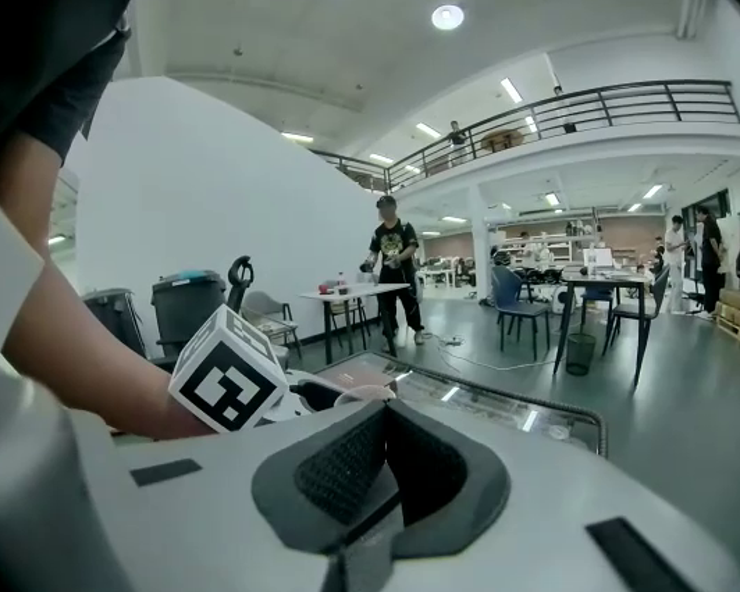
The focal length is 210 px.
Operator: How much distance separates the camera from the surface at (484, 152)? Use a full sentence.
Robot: In this image, the depth of the surface at (484, 152) is roughly 360.6 centimeters.
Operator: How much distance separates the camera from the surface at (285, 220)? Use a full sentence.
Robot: In this image, the depth of the surface at (285, 220) is roughly 235.1 centimeters.
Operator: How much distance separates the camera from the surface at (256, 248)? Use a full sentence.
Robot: In this image, the depth of the surface at (256, 248) is roughly 214.2 centimeters.
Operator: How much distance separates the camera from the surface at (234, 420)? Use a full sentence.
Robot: In this image, the depth of the surface at (234, 420) is roughly 11.9 centimeters.
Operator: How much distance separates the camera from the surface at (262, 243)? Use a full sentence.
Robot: In this image, the depth of the surface at (262, 243) is roughly 218.2 centimeters.
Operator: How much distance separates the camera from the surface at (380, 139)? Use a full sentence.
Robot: In this image, the depth of the surface at (380, 139) is roughly 533.8 centimeters.
